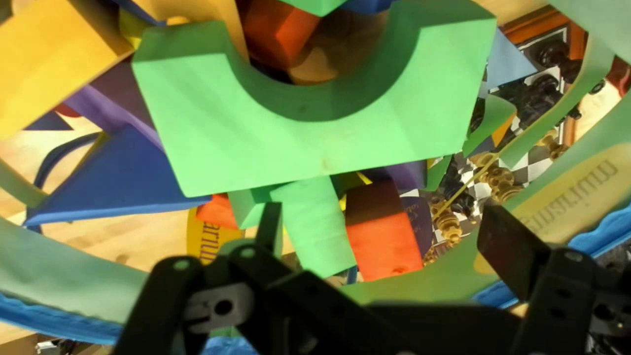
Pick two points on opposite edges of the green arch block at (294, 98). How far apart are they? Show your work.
Real span ≈ 15.0 cm
Edges: (150, 115), (482, 77)
Apparent span = √((482 - 150)² + (115 - 77)²) = 334 px
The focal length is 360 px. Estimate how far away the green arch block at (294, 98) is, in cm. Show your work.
Distance from the camera = focal length · real span / apparent span = 360 · 15.0 / 334 = 16.2 cm
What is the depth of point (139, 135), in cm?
22.7
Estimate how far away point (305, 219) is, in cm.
22.4
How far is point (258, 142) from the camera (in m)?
0.17
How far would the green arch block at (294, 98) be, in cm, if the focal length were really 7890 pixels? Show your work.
Distance from the camera = focal length · real span / apparent span = 7890 · 15.0 / 334 = 354.3 cm
